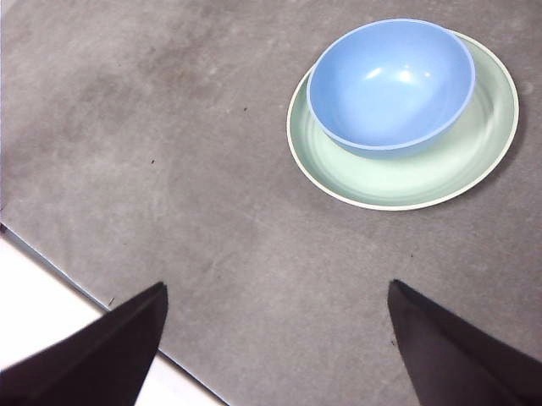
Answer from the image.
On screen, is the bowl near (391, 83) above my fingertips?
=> yes
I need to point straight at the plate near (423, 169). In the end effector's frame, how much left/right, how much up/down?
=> right: 131mm, then down: 26mm
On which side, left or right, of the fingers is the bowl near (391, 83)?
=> right
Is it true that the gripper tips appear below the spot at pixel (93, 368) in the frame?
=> no
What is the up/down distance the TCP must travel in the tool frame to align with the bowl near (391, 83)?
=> up: 43mm
